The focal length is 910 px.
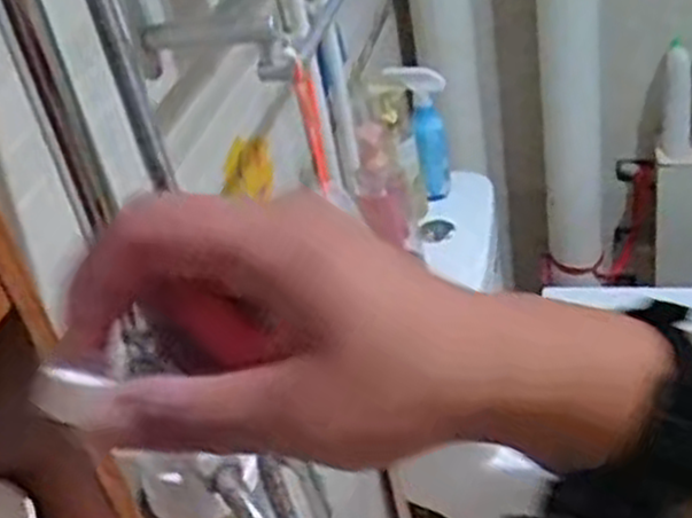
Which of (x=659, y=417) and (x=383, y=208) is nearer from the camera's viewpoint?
(x=659, y=417)

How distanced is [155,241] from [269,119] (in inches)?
30.15

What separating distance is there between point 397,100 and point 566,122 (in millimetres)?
558

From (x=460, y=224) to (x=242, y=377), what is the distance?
1.176 meters

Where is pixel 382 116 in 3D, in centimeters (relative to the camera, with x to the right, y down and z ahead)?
(5.5, -20.8, 132.2)

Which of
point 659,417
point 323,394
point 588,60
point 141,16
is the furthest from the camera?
point 588,60

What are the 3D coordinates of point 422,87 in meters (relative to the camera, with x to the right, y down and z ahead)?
(0.115, -0.256, 1.349)

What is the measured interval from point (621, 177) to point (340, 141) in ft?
2.785

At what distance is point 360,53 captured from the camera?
1371 millimetres

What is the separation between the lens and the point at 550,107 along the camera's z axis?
1.717m

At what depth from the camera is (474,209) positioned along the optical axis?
1.464 meters

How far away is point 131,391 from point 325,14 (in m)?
0.936

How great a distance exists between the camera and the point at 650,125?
1.712m

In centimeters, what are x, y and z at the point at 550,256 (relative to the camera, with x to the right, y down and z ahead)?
(43.9, -0.6, 192.3)

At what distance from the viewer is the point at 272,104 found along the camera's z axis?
1.005m

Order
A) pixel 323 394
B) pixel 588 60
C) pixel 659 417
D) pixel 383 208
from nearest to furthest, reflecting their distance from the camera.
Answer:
pixel 323 394 < pixel 659 417 < pixel 383 208 < pixel 588 60

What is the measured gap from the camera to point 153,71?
2.315ft

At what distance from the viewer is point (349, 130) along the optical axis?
1194 mm

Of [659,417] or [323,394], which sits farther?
[659,417]

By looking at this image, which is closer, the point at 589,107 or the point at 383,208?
the point at 383,208

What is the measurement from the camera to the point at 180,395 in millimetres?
269

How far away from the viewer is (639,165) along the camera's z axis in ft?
5.905

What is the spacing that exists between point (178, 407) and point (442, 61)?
1441 millimetres
